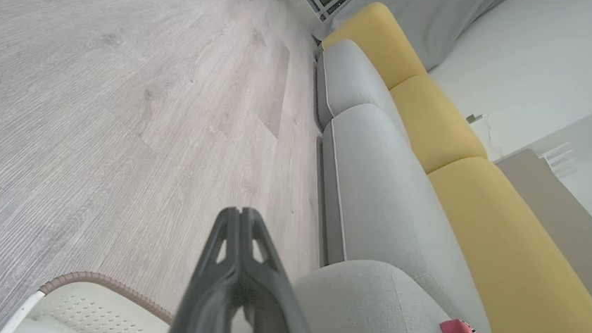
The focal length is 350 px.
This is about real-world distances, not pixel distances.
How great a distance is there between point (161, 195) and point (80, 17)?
498mm

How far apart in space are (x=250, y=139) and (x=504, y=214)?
115.9 centimetres

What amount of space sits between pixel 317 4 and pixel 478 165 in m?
2.47

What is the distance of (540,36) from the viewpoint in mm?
2824

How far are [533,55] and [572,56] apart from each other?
26.7 centimetres

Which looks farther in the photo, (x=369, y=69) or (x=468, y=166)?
(x=369, y=69)

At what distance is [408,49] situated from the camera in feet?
9.38

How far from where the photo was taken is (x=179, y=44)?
1.15 m

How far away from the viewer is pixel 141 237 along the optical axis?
24.69 inches

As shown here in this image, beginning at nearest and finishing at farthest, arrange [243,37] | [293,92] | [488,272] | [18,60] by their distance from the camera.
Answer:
[18,60] → [488,272] → [243,37] → [293,92]

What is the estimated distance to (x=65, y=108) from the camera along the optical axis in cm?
62.3

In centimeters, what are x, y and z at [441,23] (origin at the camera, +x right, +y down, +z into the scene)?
(131.8, -131.7, 337.6)

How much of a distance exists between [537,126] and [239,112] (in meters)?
1.91

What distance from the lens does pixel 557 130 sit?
84.10 inches

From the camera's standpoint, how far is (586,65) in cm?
235.3

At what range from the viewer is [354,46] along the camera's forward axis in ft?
8.41

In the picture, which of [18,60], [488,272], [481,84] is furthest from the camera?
[481,84]

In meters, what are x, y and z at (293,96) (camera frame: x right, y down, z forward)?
(-0.021, -0.378, 1.891)

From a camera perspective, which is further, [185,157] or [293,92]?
[293,92]

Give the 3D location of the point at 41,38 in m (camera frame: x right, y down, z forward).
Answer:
(-0.533, -0.272, 0.656)

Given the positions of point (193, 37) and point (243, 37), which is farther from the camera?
point (243, 37)

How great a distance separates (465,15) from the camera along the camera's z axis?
336.7 cm

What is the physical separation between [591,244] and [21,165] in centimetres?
202.9
